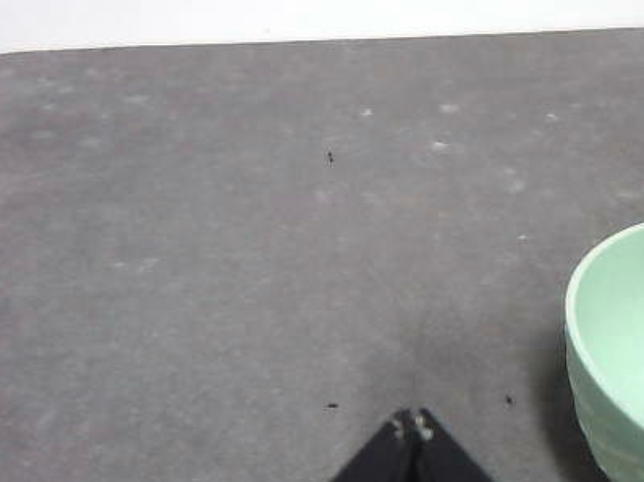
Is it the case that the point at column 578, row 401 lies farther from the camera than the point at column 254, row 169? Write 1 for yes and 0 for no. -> 0
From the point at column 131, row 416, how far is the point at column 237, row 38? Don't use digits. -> Fifty-four centimetres
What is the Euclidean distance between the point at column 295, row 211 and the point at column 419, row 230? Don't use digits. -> Eight centimetres
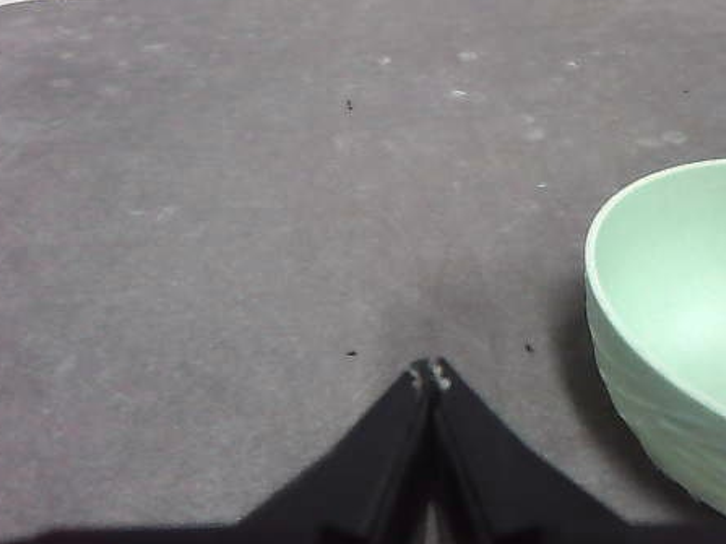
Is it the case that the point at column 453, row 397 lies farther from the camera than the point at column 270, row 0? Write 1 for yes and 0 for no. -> 0
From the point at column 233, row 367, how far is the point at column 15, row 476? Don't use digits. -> Eight centimetres
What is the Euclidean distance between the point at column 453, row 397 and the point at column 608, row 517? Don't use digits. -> Four centimetres
